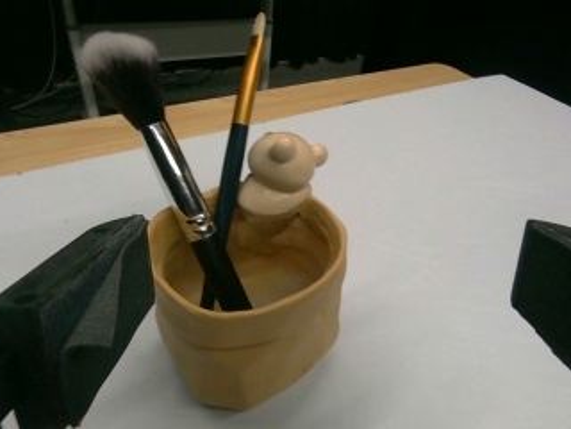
**Question:** What's the as-the-crow-flies distance from the surface at (x=414, y=315) to the surface at (x=400, y=149)?
A: 4.2 centimeters B: 18.5 centimeters C: 8.8 centimeters D: 38.9 centimeters
**Answer:** B

**Question:** distance from camera to the surface at (x=179, y=245)?
A: 11.4 centimeters B: 16.4 centimeters
**Answer:** B

**Question:** How far do you reckon the surface at (x=136, y=31) is from the surface at (x=141, y=20)?
A: 9.1 centimeters B: 4.3 centimeters
**Answer:** B

**Question:** depth from camera for the surface at (x=400, y=149)
A: 107.7 centimeters B: 20.8 centimeters C: 62.2 centimeters D: 36.0 centimeters
**Answer:** D

**Question:** Which one's nearer, the surface at (x=141, y=20) or the surface at (x=552, y=369)?
A: the surface at (x=141, y=20) B: the surface at (x=552, y=369)
**Answer:** B

**Question:** Not the pixel distance, the real one: how far is the surface at (x=552, y=369) from the surface at (x=59, y=72)?
A: 103.7 centimeters B: 185.1 centimeters
**Answer:** B

**Question:** What is the depth value of the surface at (x=59, y=72)?
A: 157.5 centimeters B: 324.2 centimeters
**Answer:** A

